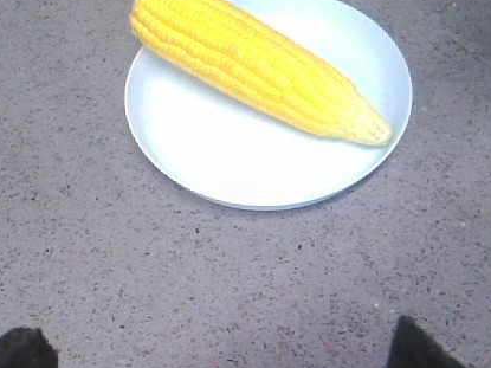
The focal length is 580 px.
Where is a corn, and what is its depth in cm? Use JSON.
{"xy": [186, 23], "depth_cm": 35.6}
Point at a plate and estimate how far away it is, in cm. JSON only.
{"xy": [227, 153], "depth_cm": 36.8}
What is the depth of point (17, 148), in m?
0.386
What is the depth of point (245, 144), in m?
0.371
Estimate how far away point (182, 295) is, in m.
0.327
